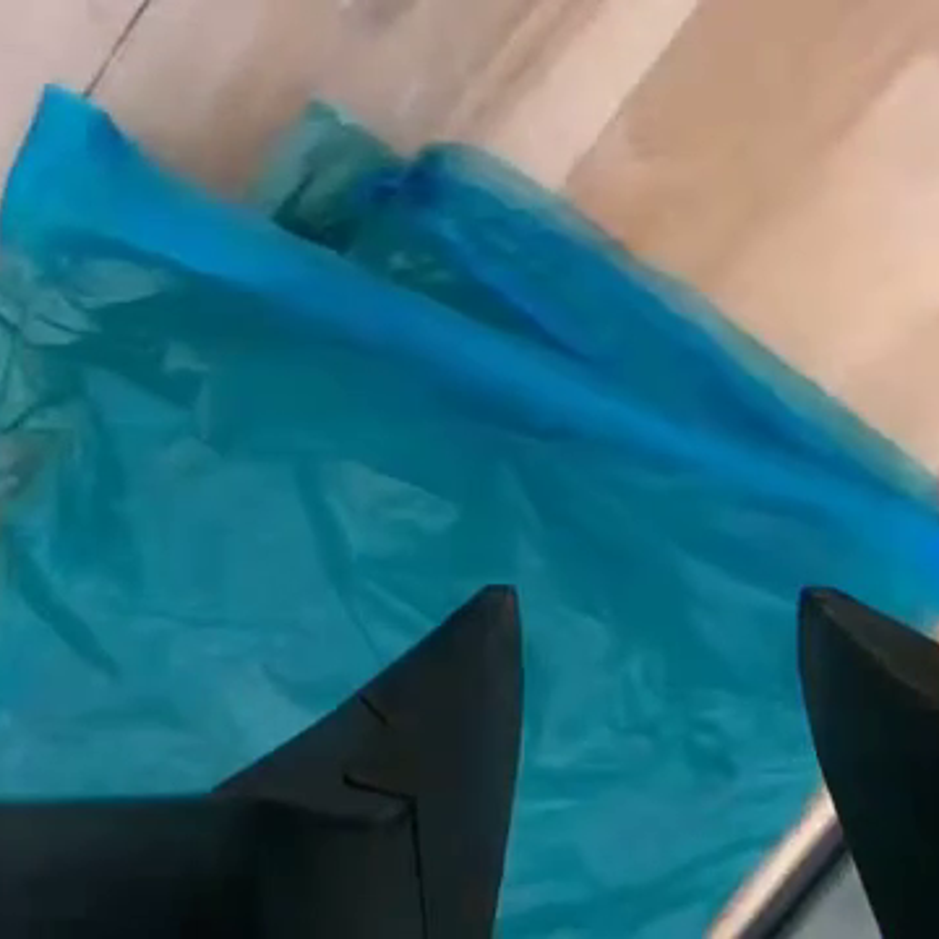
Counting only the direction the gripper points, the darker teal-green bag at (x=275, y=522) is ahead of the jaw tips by 0.070 m.
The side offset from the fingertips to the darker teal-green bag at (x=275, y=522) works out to 0.079 m to the left.
